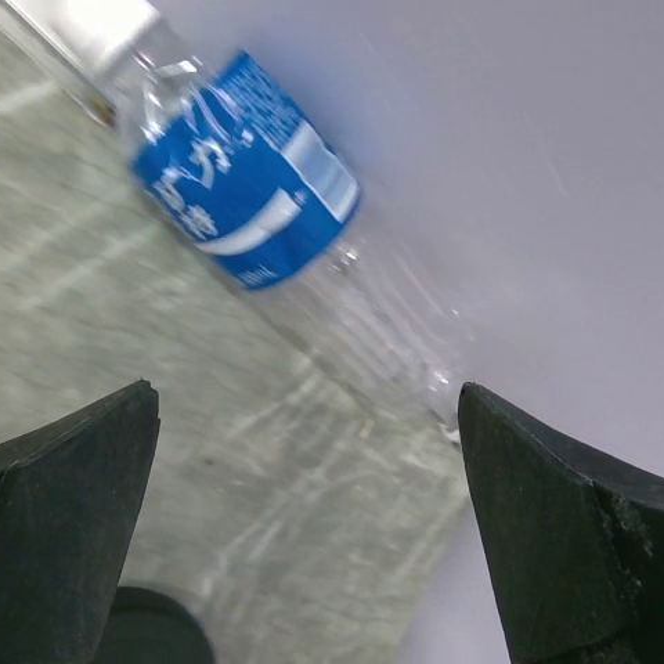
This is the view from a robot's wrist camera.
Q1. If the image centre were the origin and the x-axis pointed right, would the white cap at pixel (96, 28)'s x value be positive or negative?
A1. Negative.

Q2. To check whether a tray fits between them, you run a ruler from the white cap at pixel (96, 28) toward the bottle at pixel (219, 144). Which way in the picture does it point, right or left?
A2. Right.

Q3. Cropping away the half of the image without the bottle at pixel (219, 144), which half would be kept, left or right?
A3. Left.

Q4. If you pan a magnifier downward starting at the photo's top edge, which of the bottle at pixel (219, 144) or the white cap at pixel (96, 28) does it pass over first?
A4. The white cap.

